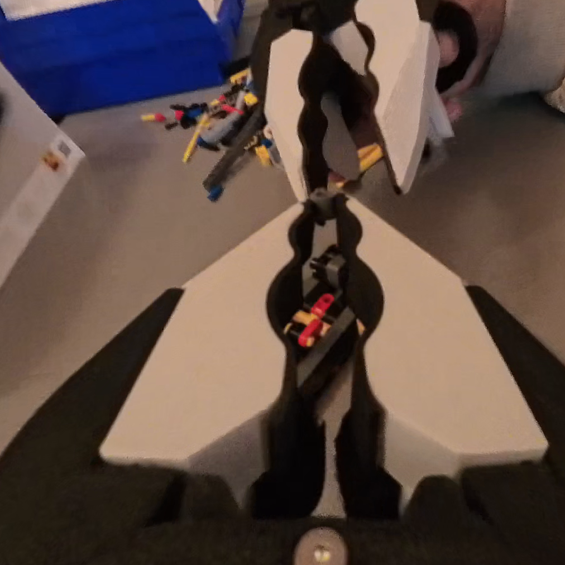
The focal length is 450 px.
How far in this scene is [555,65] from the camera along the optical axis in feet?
0.89

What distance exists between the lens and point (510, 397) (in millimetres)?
70

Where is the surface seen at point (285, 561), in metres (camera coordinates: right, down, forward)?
(0.001, 0.030, 0.052)

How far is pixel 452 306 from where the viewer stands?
8.8 cm

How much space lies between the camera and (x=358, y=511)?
191 mm

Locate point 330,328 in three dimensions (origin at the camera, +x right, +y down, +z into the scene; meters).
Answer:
(0.027, 0.023, 0.235)

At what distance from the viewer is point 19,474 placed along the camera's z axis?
0.224ft

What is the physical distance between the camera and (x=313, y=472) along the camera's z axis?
20.6 cm

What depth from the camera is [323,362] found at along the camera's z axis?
0.23 meters

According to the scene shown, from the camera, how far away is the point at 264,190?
1.120ft

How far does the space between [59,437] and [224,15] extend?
484 millimetres

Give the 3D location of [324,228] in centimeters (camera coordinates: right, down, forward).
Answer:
(3.1, -3.8, 30.0)

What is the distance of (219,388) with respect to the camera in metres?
0.08
